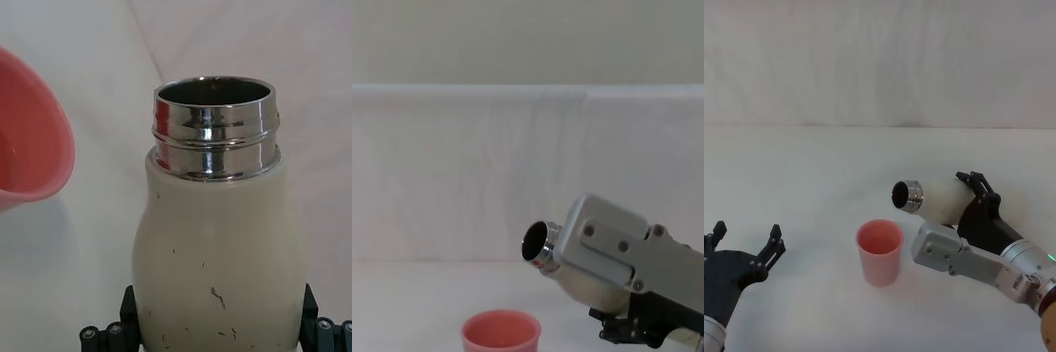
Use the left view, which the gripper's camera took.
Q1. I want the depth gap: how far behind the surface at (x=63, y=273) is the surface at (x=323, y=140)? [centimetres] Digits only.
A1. 19

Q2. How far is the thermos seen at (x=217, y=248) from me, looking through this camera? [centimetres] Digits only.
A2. 12

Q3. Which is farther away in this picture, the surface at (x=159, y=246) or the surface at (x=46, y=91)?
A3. surface at (x=46, y=91)

